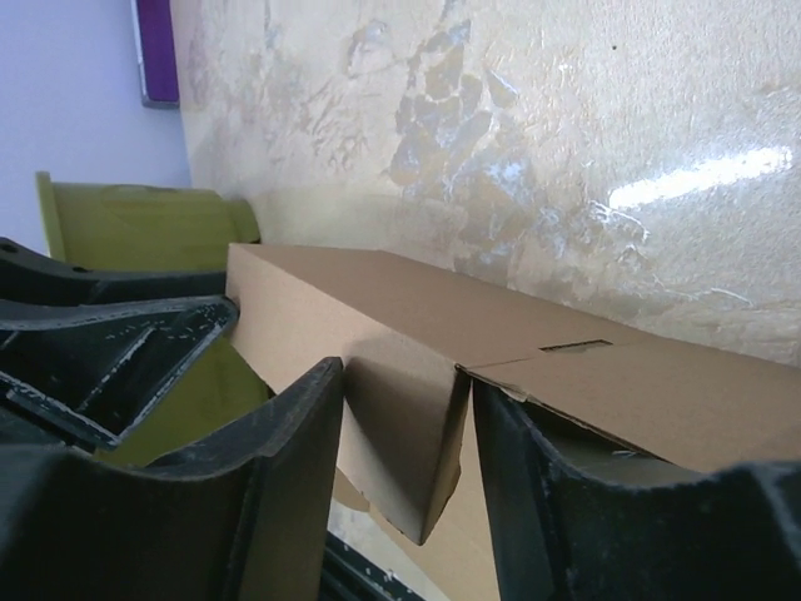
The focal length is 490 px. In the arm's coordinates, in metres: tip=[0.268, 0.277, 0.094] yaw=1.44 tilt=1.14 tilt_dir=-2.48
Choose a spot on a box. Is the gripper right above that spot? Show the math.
Box: pixel (416, 328)
Spot straight below the gripper: (405, 367)
Offset right in the picture ≈ 0.008 m
Offset up in the picture ≈ 0.013 m
Picture right, in the arm's axes = (cos(yaw), sin(yaw)) = (cos(1.44), sin(1.44)) = (0.130, 0.991)
Picture up, in the arm's axes = (-sin(yaw), cos(yaw)) = (-0.991, 0.130)
Move = offset right · picture right + offset up · picture up = 0.008 · (0.130, 0.991) + 0.013 · (-0.991, 0.130) = (-0.012, 0.010) m
Target = tip + move = (0.268, 0.277) + (-0.012, 0.010) = (0.256, 0.287) m
Distance to move = √((-0.012)² + 0.010²) = 0.016 m
Lined up (within 0.02 m)? 0.016 < 0.02, so yes
